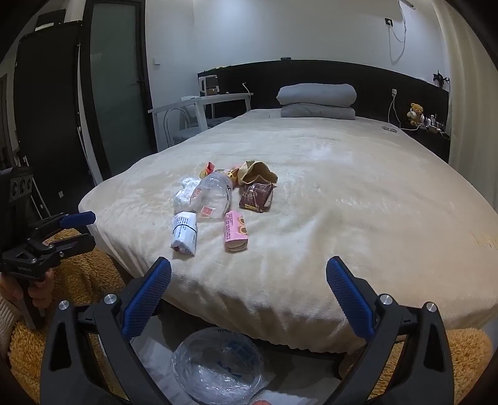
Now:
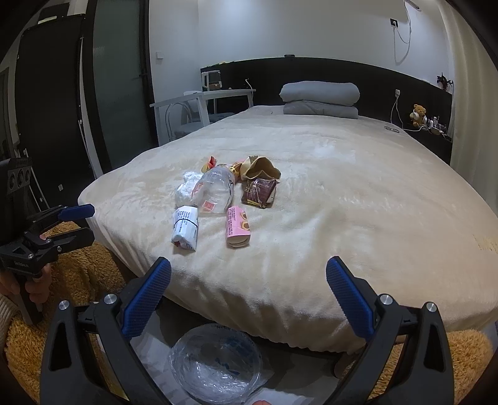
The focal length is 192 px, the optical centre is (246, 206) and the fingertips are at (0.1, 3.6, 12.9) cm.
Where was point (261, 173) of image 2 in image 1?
[258, 177]
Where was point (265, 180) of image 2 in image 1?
[262, 185]
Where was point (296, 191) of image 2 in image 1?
[293, 194]
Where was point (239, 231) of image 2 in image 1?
[237, 235]
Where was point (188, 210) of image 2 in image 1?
[186, 216]
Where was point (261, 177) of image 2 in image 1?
[258, 182]
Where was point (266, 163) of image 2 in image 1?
[262, 167]
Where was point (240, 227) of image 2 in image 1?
[237, 232]
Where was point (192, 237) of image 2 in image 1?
[191, 242]
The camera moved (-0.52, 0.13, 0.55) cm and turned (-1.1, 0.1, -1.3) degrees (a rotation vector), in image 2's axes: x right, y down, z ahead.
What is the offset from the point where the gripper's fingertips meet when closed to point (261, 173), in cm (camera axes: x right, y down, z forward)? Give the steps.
Same point in image 1: (258, 177)
Lens distortion: small
Corrected for the turn = (258, 177) rotated by (1.1, -0.1, 1.3) degrees = (258, 173)
Disparity in x = 258 - 261 = -3 px, too small to triangulate
Depth ~ 36.6 cm
Right of the camera ~ 2.9 cm
Down from the camera ~ -6.5 cm
Offset = (right, down, depth) - fingertips = (2.9, -6.5, 36.6) - (0.1, 3.6, 12.9) = (2.8, -10.1, 23.7) cm
Between the fingers? no
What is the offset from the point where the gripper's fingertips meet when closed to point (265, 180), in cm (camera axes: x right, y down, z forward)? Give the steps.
Same point in image 1: (262, 185)
Lens distortion: small
Corrected for the turn = (262, 185) rotated by (1.1, -0.1, 1.3) degrees = (262, 182)
Disparity in x = 262 - 265 = -3 px, too small to triangulate
Depth ~ 35.5 cm
Right of the camera = (x - centre x) * depth / focal length = (265 - 246) * 35.5 / 192 = 3.5 cm
Down from the camera = (y - centre y) * depth / focal length = (180 - 206) * 35.5 / 192 = -4.8 cm
Offset = (right, down, depth) - fingertips = (3.5, -4.8, 35.5) - (0.1, 3.6, 12.9) = (3.4, -8.4, 22.6) cm
Between the fingers? no
